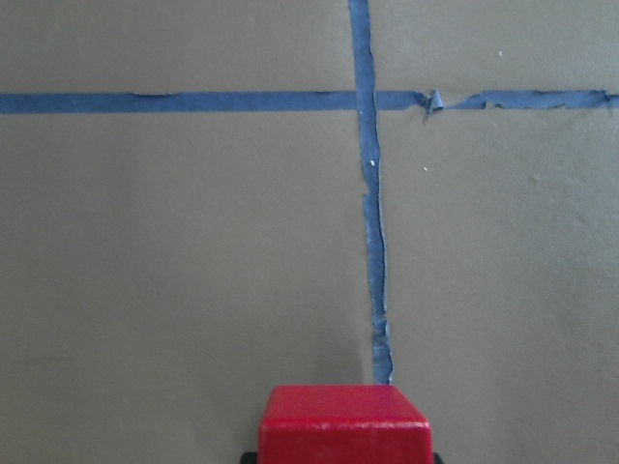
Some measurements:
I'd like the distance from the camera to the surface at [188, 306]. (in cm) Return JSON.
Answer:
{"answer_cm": 19.7}
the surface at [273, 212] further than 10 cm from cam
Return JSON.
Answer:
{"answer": true}
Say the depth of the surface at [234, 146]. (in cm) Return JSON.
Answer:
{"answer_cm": 21.1}
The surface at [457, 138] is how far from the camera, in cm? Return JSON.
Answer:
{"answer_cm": 22.0}
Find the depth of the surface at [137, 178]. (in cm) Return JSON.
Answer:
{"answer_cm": 20.5}
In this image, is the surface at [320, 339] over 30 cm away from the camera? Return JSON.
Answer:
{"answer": false}
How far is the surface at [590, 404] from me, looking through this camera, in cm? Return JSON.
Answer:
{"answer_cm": 20.4}
